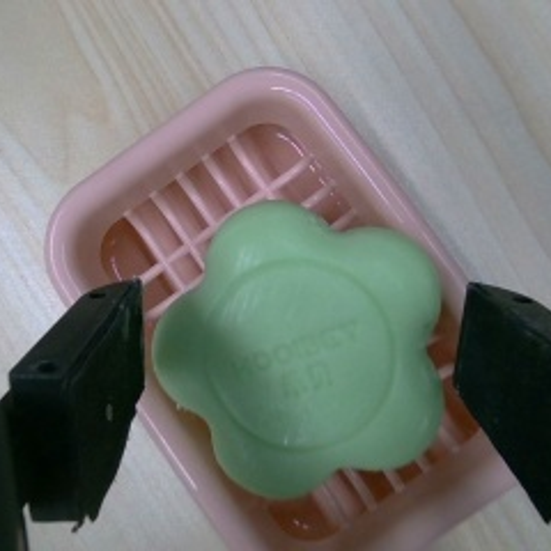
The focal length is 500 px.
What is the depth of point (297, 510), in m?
0.136
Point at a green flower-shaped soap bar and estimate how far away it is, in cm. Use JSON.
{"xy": [290, 359], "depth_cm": 10.2}
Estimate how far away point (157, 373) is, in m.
0.110
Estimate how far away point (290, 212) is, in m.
0.107
